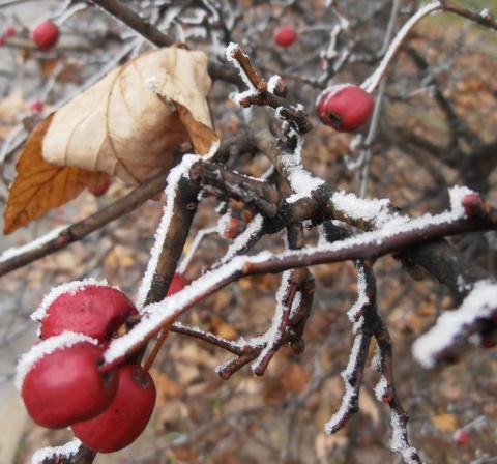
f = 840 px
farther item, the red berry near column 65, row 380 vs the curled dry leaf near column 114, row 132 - the curled dry leaf
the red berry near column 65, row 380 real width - 1.2 centimetres
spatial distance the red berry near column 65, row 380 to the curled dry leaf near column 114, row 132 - 6.8 centimetres
